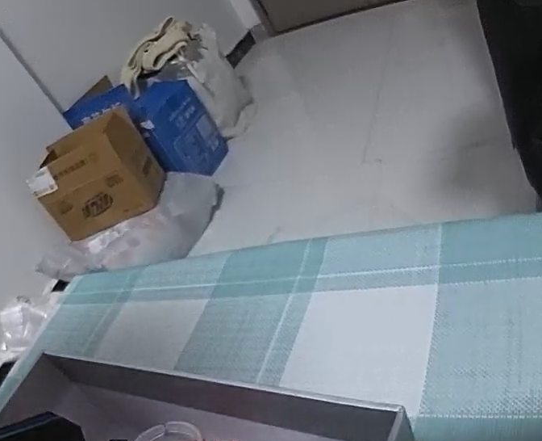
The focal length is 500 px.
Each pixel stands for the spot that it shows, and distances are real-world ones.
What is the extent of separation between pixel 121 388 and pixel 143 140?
1.133 metres

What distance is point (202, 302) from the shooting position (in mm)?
304

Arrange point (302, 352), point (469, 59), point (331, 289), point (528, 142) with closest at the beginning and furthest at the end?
point (302, 352) → point (331, 289) → point (528, 142) → point (469, 59)

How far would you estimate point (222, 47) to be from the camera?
7.316 feet

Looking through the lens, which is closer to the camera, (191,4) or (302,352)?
(302,352)

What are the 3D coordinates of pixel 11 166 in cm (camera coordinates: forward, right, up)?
(115.1, -65.0, 16.2)

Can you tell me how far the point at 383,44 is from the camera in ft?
5.877

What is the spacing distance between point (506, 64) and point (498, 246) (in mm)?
214

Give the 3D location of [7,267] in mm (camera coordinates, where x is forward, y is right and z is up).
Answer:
(1096, -641, -98)

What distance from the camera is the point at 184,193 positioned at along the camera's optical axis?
1.222 meters

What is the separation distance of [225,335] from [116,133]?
95.0cm

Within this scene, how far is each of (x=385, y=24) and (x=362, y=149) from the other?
1.011 m

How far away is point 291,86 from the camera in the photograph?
5.882 ft

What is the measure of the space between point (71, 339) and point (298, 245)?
175 millimetres

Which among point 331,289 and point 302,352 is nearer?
point 302,352

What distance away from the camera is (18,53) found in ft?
4.006

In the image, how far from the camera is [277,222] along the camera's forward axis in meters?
1.136

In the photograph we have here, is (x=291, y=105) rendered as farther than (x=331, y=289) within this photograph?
Yes

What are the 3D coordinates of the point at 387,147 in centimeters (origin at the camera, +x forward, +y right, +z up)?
(120.9, 29.1, 18.7)

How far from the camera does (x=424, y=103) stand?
4.296ft

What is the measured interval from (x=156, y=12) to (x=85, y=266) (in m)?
1.171

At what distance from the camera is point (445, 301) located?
8.89 inches

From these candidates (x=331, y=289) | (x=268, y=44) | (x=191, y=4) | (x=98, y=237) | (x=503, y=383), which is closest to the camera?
(x=503, y=383)
